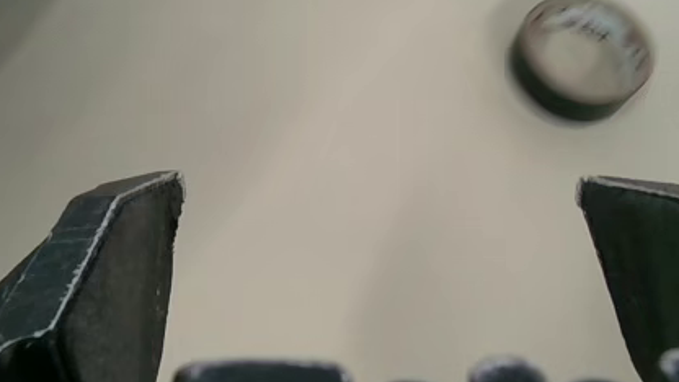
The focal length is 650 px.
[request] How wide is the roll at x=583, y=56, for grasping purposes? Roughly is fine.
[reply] 2 in
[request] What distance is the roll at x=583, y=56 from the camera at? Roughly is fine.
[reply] 10 in
